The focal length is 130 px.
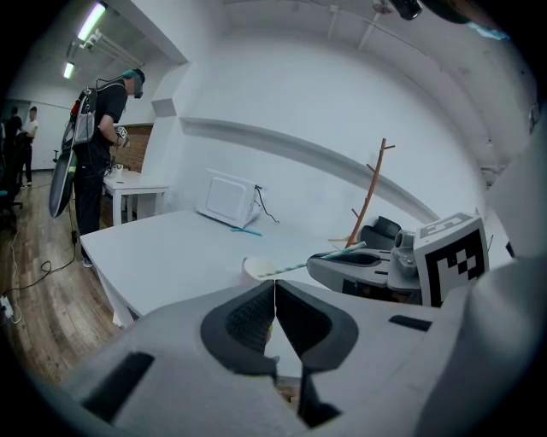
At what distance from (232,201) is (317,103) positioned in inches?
44.14

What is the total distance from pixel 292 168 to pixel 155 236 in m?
1.091

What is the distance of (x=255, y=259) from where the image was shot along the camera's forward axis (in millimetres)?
297

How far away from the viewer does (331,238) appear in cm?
117.4

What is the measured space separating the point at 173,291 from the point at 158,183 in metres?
1.436

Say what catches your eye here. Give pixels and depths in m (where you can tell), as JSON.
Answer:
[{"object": "cup", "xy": [254, 270], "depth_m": 0.273}, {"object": "striped straw", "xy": [299, 265]}]

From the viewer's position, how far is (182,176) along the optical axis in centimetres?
123.4

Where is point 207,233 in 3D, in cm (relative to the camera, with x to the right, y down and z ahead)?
(-27.9, 6.5, 50.4)

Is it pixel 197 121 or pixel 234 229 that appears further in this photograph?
pixel 197 121

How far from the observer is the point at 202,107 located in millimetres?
954

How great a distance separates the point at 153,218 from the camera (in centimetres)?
43.3

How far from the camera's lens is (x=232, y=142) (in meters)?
1.132

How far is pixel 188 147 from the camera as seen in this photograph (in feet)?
3.868

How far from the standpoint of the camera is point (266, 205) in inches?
46.87

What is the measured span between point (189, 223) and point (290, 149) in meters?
1.014

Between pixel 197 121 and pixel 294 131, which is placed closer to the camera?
pixel 294 131

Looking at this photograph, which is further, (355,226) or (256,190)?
(355,226)

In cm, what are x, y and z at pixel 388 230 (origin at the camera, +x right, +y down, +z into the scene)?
(114.7, 12.0, 104.3)
